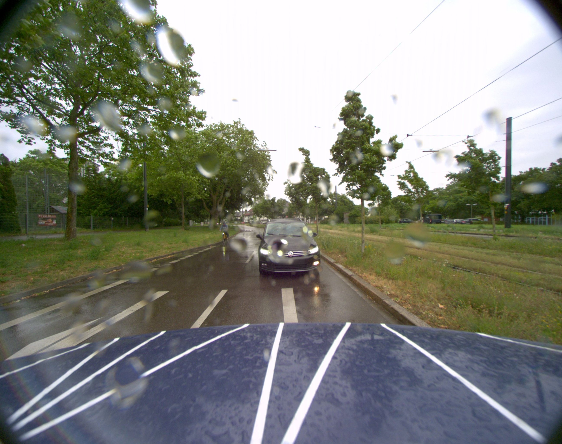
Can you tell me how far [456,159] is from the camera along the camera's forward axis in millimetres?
12352

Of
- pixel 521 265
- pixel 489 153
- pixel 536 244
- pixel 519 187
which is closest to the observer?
pixel 521 265

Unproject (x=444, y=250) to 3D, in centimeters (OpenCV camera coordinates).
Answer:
(758, 123, 919)

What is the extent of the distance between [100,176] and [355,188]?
26725 millimetres

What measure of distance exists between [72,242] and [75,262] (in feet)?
8.29

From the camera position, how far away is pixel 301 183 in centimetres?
1369

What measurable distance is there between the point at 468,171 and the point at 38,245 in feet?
74.8

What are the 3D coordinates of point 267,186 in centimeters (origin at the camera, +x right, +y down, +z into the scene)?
(-260, -673, 3488)

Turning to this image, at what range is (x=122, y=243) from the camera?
442 inches

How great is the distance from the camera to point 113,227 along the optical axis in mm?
21598

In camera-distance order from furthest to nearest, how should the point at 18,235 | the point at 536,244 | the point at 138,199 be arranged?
the point at 138,199
the point at 18,235
the point at 536,244

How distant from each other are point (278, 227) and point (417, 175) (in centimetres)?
1556

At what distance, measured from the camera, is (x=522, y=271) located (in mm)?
5833

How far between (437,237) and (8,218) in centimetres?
2956

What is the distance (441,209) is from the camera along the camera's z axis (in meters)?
69.9

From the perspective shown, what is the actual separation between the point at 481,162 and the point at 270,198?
38691 millimetres

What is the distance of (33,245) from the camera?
8885 millimetres

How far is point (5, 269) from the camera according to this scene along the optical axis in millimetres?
5515

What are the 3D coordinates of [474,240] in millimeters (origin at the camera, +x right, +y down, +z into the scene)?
(10833, 894, 11101)

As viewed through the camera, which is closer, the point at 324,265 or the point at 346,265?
the point at 346,265

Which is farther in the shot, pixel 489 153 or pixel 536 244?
pixel 489 153

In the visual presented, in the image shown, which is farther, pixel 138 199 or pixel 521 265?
pixel 138 199

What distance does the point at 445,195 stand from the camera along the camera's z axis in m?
63.5
